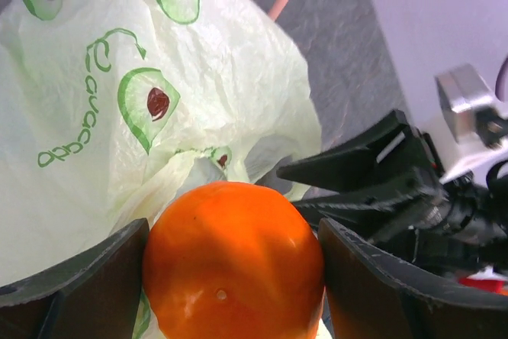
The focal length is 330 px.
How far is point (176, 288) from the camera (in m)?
0.115
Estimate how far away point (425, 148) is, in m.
0.253
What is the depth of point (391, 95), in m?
0.630
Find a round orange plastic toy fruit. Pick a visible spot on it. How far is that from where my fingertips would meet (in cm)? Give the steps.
Where the fingertips would meet: at (234, 225), depth ≈ 14.9 cm
Round orange plastic toy fruit: at (234, 256), depth ≈ 11.2 cm
Forward = object depth − fingertip depth = 11.2 − 14.9 = -3.7 cm
Right of the fingertips ≈ 0.1 cm
Down from the fingertips ≈ 0.6 cm
Distance = √(forward² + right² + down²) = √((-3.7)² + 0.1² + 0.6²) = 3.7 cm
